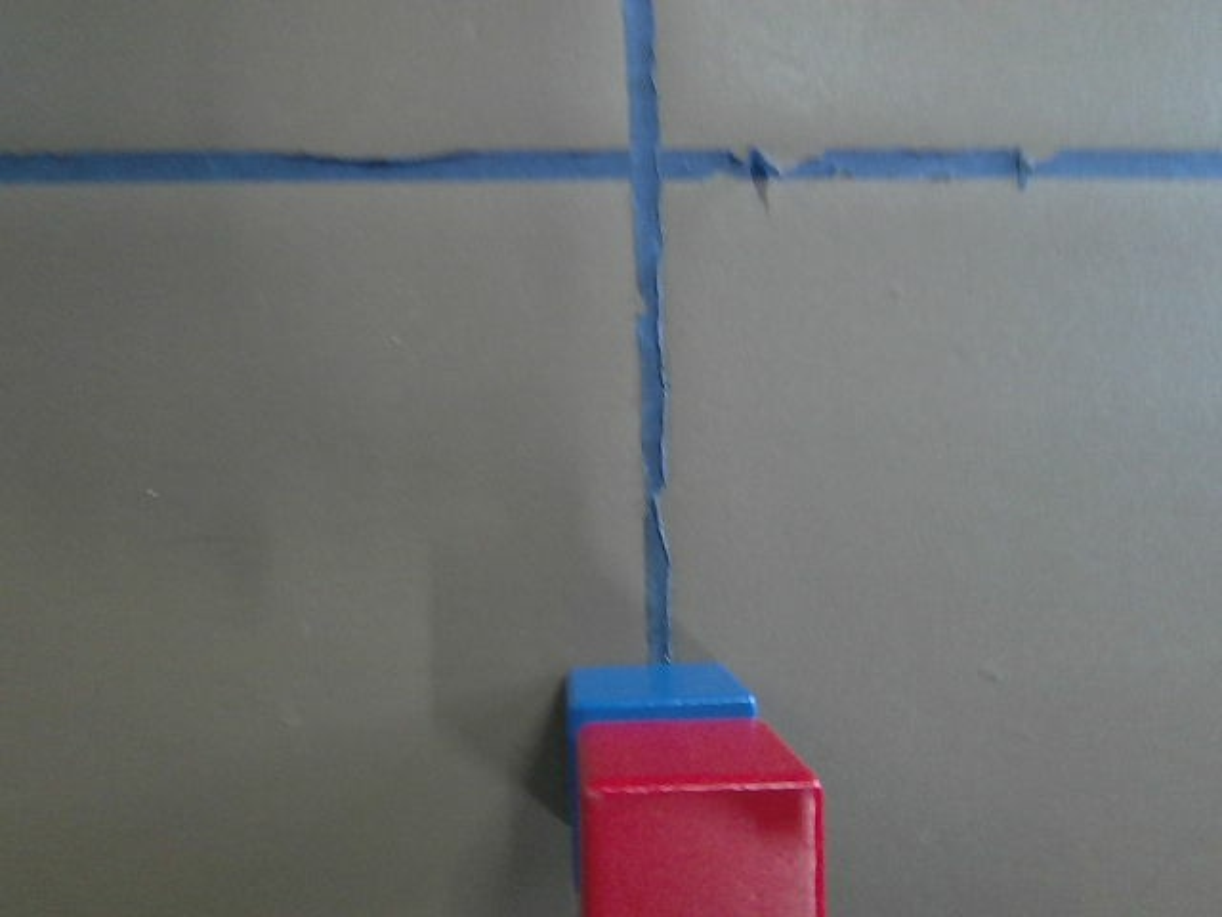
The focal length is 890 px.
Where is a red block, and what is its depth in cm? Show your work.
Location: (701, 810)
Edges: (581, 818), (821, 818)
Span in pixels = 821 - 581 = 240 px
Actual span ≈ 4.9 cm
Distance = focal length · actual span / span in pixels = 890 · 4.9 / 240 = 18.2 cm
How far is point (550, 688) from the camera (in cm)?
27.7
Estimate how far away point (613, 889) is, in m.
0.18
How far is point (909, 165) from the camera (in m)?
0.29
